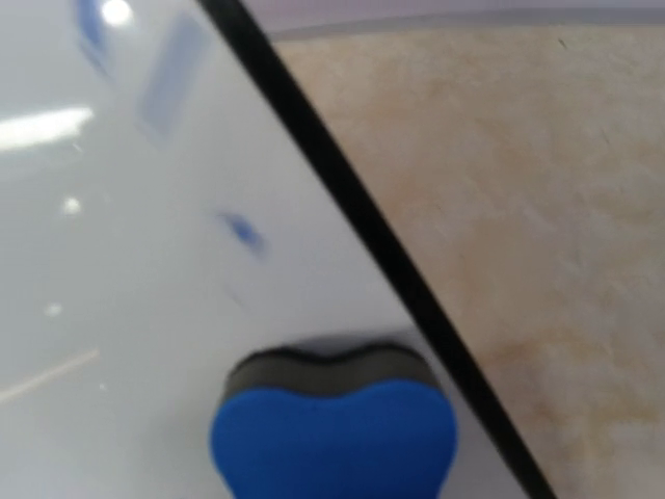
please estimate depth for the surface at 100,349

3.6 inches

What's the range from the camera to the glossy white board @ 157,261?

3.4 inches

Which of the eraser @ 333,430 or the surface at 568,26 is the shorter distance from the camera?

the eraser @ 333,430

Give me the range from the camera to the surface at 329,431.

3.1 inches

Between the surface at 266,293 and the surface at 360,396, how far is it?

1.0 inches

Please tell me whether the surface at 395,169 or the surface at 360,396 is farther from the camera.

the surface at 395,169

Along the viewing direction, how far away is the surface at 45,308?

3.5 inches

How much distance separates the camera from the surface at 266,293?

3.5 inches

